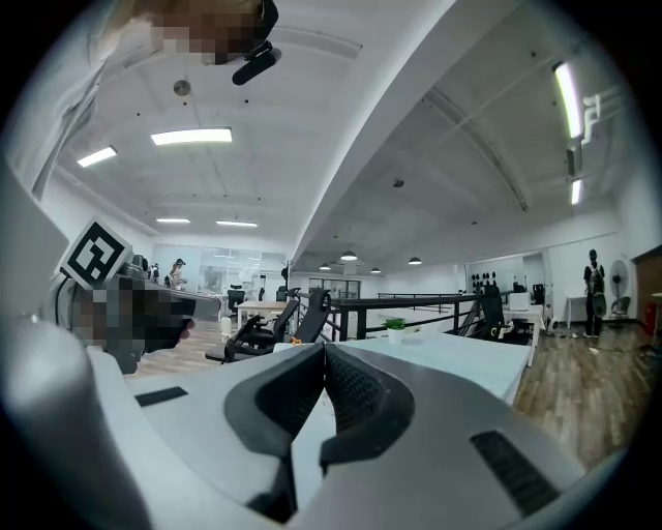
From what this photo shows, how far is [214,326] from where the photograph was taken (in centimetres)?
321.9

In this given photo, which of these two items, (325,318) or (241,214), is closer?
(325,318)

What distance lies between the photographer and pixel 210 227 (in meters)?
4.513

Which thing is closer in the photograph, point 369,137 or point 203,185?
point 369,137

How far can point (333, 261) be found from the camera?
616.1 centimetres

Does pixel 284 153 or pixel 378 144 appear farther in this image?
pixel 284 153

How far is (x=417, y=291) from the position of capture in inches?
208.26

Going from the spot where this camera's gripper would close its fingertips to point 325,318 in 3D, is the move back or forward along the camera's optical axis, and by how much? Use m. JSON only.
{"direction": "forward", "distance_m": 0.886}

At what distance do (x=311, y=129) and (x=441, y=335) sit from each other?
3.161m

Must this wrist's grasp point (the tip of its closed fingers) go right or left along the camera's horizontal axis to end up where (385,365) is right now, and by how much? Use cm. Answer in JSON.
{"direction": "right", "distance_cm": 3.5}

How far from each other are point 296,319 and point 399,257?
4773 millimetres

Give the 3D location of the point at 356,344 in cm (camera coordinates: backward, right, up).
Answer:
(-86.6, 16.2, -46.7)

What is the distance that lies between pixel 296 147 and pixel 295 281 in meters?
4.470

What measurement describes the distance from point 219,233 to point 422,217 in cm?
664.2

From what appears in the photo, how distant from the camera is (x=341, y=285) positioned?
6.165 metres

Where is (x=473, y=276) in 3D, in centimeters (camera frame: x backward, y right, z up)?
(-446.1, 521.0, -40.0)

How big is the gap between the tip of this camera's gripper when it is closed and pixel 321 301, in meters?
1.022

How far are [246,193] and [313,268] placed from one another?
11.553ft

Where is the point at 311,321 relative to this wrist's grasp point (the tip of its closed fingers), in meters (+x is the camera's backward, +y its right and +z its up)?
(-1.054, -0.127, -0.376)

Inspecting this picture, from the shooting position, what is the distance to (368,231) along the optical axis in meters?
5.455

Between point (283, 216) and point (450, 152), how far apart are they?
4.687 metres

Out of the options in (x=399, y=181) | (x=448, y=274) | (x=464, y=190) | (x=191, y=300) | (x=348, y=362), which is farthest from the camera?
(x=448, y=274)

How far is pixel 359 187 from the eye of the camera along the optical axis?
11.302 ft

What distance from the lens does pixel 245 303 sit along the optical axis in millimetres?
2745

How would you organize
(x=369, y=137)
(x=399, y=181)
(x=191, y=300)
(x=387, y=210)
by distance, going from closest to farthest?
(x=191, y=300), (x=369, y=137), (x=399, y=181), (x=387, y=210)

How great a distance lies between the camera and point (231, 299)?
3928mm

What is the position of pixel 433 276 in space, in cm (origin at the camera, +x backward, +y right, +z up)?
(-510.6, 384.9, -40.7)
